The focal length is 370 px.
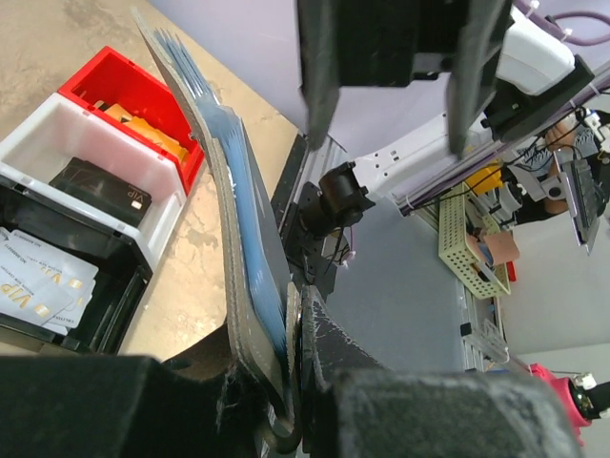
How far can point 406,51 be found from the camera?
0.635ft

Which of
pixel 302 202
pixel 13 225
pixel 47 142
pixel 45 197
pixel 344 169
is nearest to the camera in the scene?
pixel 45 197

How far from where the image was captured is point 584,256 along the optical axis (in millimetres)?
2606

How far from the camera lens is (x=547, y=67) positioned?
394mm

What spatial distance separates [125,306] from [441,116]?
0.481m

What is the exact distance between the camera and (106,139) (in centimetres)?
42.4

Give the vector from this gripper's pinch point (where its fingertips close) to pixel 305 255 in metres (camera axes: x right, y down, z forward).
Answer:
(0.001, 0.014, 0.486)

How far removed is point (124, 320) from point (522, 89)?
50.6 cm

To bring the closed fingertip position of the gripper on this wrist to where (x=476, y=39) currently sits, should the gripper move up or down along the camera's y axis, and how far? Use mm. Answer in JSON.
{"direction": "up", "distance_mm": 97}

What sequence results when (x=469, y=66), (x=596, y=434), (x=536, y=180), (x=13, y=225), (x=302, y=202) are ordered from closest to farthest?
1. (x=469, y=66)
2. (x=13, y=225)
3. (x=302, y=202)
4. (x=536, y=180)
5. (x=596, y=434)

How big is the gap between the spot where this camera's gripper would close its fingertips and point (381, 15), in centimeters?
14.5

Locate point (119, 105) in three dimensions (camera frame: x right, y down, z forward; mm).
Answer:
(-272, -181, 525)

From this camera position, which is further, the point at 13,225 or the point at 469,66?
the point at 13,225

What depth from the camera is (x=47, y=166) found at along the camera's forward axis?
42.0 cm

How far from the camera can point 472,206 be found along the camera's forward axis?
3.648 feet

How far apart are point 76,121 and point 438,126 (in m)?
0.464

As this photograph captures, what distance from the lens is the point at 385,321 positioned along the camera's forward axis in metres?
0.697

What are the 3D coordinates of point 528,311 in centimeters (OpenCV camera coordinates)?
(164.8, 59.6, 276.6)

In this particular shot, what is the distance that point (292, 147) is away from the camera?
77.8 cm

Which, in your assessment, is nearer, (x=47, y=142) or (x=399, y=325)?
(x=47, y=142)

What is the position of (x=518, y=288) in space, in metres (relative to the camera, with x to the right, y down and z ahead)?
(1.669, 0.451, 2.946)

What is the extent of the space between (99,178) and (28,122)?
9.8 centimetres

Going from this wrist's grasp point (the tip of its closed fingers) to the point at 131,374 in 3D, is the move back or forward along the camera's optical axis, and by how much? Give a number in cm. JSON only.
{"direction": "back", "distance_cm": 11.6}

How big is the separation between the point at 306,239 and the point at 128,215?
0.984ft

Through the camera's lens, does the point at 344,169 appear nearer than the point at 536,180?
Yes

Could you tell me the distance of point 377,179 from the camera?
1.835ft

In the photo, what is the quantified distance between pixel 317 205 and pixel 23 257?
413mm
